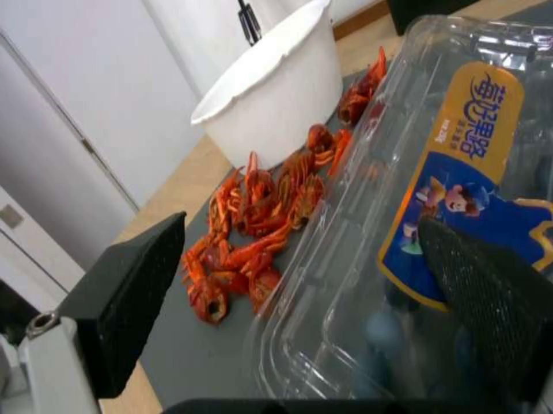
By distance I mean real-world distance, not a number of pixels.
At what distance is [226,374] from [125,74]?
1.064 metres

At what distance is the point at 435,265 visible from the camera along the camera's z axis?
0.108 m

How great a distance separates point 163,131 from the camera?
110.0 cm

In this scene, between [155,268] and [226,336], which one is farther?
[226,336]

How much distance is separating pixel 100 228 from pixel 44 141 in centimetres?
27.2

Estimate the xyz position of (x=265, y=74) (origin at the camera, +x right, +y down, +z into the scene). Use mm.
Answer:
(-12, -108, 298)

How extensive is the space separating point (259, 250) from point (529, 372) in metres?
0.189

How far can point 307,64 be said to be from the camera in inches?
12.56

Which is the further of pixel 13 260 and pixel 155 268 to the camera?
pixel 13 260

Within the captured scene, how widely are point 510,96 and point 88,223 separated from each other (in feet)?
3.853

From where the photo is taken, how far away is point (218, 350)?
0.743 ft

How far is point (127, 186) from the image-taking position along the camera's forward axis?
104.9 centimetres

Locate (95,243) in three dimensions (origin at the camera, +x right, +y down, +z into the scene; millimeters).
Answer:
(-670, 93, 1030)

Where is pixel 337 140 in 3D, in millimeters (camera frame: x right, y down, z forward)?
(63, -55, 294)

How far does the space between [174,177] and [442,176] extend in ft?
2.072

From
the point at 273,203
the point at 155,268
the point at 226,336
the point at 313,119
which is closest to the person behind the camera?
the point at 155,268

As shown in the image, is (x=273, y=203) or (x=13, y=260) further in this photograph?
(x=13, y=260)

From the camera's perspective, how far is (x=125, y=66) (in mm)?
1011

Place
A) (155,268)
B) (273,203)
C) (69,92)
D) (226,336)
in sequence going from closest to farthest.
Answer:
(155,268), (226,336), (273,203), (69,92)

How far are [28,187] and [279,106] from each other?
99.9 centimetres

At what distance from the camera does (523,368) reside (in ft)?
0.227

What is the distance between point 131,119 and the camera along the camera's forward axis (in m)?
1.037

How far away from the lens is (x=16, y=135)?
87.6cm
